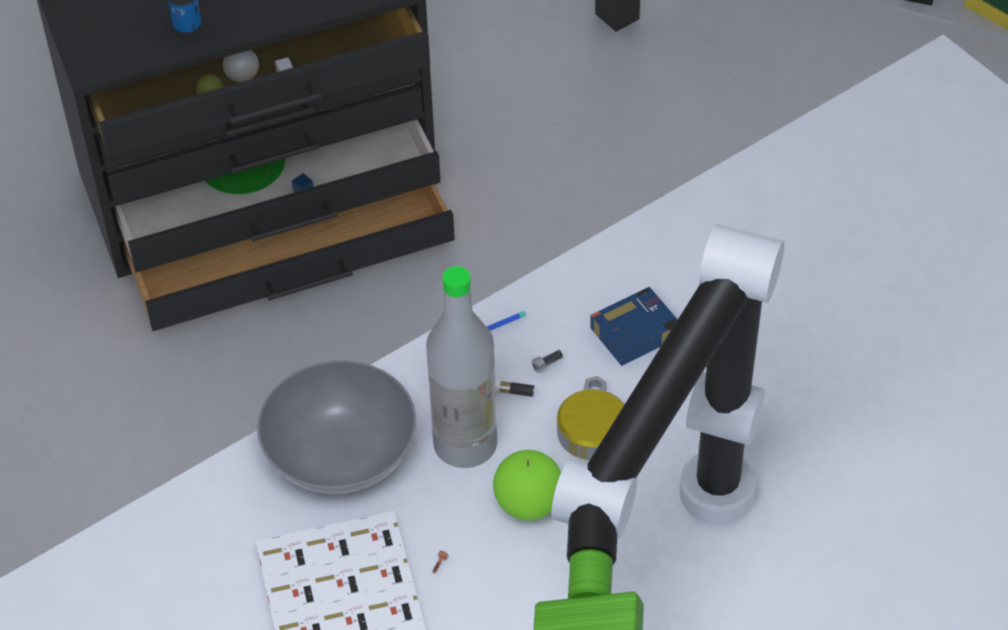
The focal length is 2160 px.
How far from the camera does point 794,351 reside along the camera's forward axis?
2638 millimetres

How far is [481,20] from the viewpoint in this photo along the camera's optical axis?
13.238 ft

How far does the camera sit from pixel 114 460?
3403mm

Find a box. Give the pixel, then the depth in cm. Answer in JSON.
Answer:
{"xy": [633, 325], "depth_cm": 263.4}

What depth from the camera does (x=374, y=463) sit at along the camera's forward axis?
2.54 meters

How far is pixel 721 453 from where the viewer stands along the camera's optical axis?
2.40 meters

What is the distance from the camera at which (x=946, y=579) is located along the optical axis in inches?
95.48

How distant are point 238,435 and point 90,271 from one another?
0.45 m

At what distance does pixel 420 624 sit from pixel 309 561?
153 millimetres

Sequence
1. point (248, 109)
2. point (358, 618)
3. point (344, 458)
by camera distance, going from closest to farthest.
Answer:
1. point (358, 618)
2. point (344, 458)
3. point (248, 109)

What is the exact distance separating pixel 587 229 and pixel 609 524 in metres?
1.55

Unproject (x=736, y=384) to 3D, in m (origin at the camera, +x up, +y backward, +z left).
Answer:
(-0.074, -2.308, -0.249)

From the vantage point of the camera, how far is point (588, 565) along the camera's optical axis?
7.063 ft

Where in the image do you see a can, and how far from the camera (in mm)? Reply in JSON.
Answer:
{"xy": [586, 420], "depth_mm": 2533}

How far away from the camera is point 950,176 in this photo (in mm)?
2818

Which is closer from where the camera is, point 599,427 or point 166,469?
point 599,427

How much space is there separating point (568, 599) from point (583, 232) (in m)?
1.60

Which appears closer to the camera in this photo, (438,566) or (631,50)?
(438,566)

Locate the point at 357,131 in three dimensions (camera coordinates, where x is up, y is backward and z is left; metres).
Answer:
(0.305, -3.583, 0.242)
